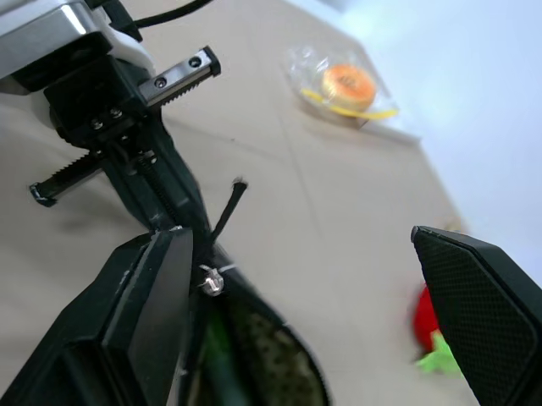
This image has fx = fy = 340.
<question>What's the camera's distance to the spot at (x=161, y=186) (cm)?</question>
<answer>16.2 cm.</answer>
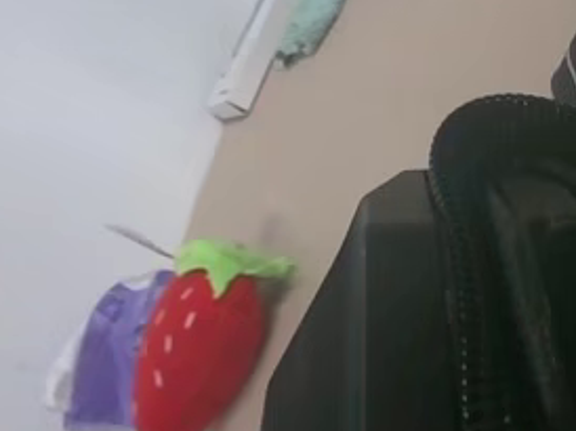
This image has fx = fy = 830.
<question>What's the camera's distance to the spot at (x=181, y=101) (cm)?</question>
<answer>84.9 cm.</answer>
